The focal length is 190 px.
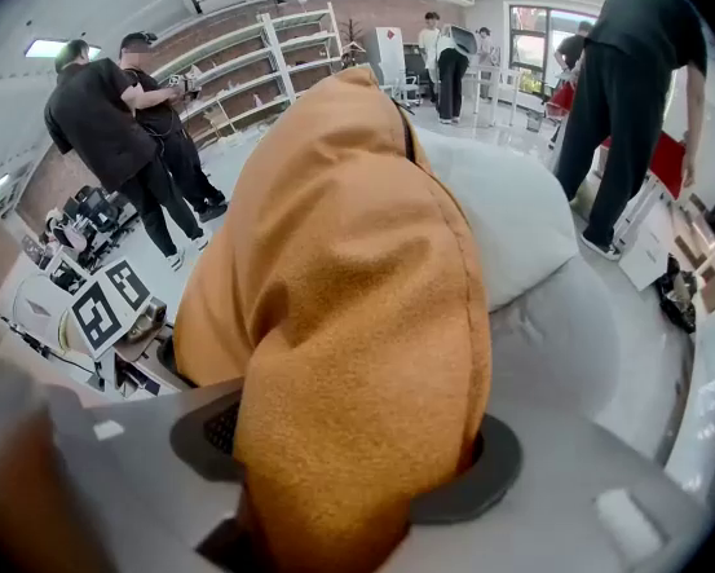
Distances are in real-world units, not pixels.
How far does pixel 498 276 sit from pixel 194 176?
2.03m

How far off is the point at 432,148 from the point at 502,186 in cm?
13.3

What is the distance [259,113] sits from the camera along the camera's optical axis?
8.291ft

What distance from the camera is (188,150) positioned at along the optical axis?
1036mm

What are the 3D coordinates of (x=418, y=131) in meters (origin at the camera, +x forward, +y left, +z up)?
(0.297, -0.117, 0.286)

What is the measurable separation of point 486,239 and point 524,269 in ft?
0.21

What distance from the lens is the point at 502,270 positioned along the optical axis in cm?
23.1

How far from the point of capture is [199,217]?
4.596ft

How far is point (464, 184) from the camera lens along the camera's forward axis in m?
0.25

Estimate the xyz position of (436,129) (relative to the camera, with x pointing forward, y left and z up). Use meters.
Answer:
(1.827, -0.944, 1.805)

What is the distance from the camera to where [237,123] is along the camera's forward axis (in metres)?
2.35

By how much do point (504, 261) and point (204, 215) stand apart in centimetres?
204.7

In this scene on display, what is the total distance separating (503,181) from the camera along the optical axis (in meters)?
0.22

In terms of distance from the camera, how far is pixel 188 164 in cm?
106.2

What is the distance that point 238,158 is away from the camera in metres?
1.19

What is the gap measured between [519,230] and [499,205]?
4.3cm

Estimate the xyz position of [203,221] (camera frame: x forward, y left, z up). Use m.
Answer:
(1.445, 1.413, 0.596)
